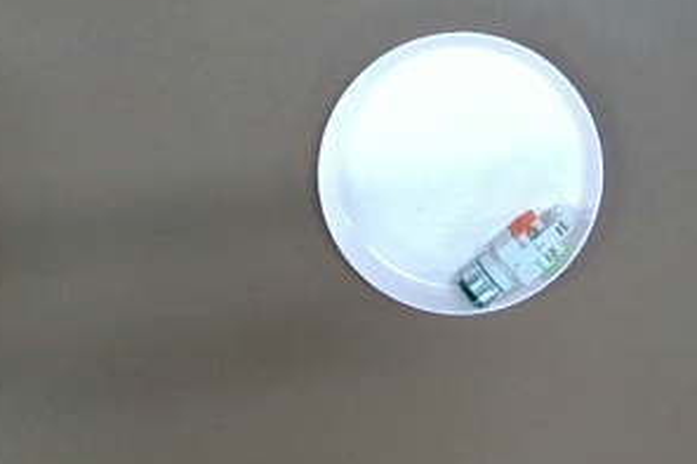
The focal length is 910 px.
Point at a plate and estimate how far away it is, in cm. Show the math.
Location: (457, 135)
Endpoints: (319, 174), (601, 174)
Size in pixels = 601 - 319 = 282 px
True size ≈ 18.4 cm
Distance = focal length * true size / size in pixels = 910 * 18.4 / 282 = 59.4 cm
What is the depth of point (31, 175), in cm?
61.3
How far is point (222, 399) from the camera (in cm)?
63.4
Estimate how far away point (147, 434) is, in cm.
63.9
